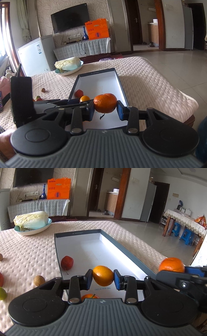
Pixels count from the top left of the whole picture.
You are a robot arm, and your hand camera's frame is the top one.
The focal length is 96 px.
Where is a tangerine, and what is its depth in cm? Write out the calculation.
Location: (105, 103)
Edge pixels: (104, 93), (107, 113)
Size in the image = sqrt((107 - 104)**2 + (113 - 93)**2) = 20 px
Real size ~ 2.8 cm
Depth = focal length * real size / size in the image = 96 * 2.8 / 20 = 13.4 cm
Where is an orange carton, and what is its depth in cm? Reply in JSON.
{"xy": [97, 30], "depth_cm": 162.9}
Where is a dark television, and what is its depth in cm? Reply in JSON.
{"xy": [70, 16], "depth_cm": 174.0}
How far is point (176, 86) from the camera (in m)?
1.003
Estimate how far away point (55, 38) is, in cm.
203.3
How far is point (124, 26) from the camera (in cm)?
192.5
